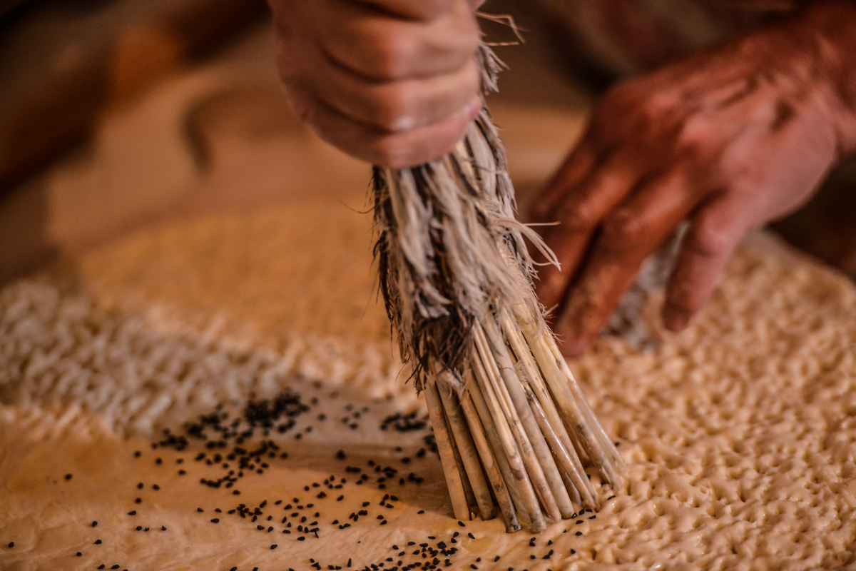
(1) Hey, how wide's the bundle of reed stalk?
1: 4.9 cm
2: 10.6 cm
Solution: 1
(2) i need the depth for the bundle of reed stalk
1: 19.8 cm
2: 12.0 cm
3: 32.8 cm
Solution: 3
